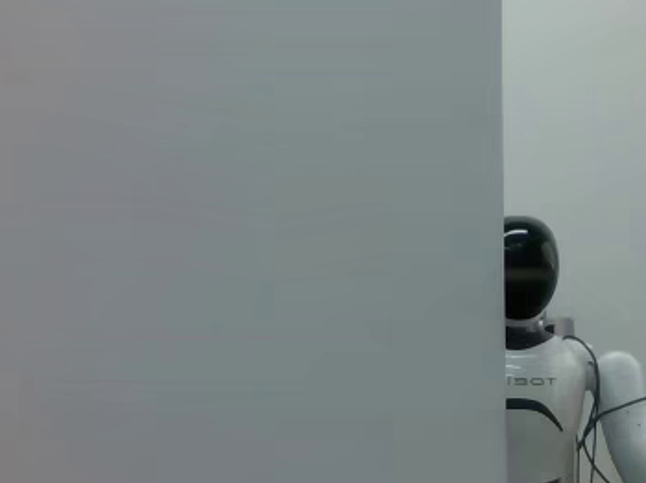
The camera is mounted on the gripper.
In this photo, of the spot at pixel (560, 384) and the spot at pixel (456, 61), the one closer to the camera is the spot at pixel (456, 61).
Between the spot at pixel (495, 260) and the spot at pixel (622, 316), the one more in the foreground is the spot at pixel (495, 260).
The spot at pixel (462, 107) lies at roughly 76.1 cm from the camera.
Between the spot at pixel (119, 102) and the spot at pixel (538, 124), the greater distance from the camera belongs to the spot at pixel (538, 124).
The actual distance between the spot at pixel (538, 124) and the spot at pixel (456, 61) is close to 214.1 cm.
